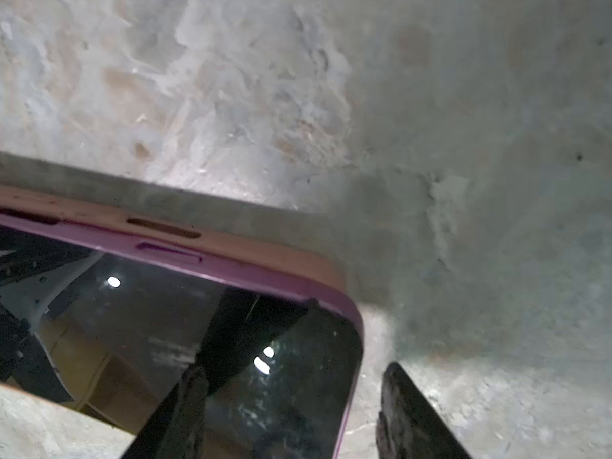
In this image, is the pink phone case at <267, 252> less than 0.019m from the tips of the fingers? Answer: nope
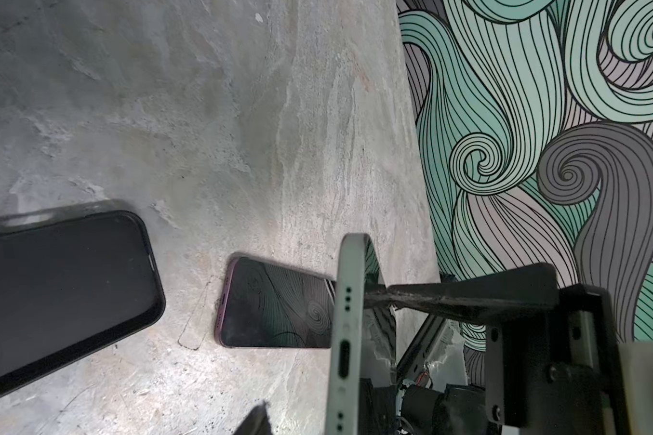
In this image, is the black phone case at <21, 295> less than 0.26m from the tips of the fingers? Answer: yep
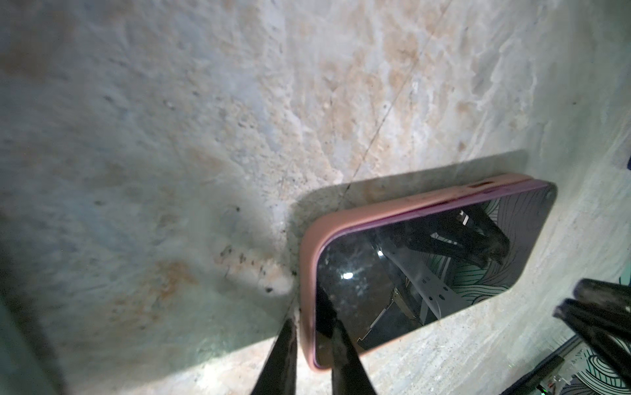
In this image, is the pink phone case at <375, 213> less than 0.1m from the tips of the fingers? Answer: yep
